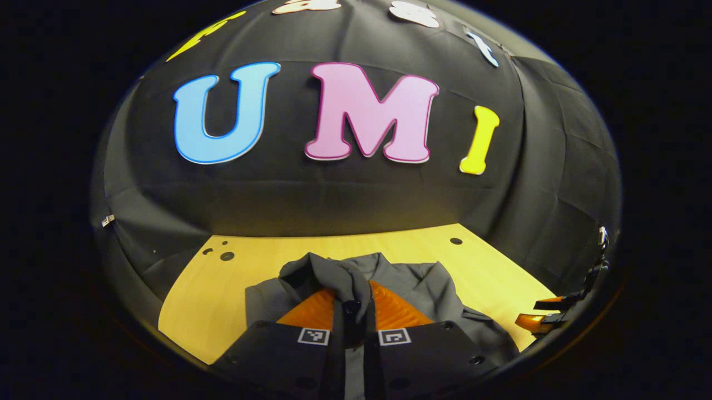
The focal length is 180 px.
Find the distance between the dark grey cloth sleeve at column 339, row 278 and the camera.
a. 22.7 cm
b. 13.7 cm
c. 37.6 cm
b
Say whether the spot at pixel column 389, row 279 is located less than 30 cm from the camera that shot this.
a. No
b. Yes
a
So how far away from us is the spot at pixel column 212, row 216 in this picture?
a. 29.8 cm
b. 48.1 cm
b
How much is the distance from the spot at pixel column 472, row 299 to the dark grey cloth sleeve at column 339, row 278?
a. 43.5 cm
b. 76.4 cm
a
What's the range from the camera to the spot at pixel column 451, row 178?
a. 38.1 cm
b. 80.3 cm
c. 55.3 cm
c
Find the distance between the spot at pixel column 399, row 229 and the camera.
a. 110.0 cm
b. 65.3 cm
b
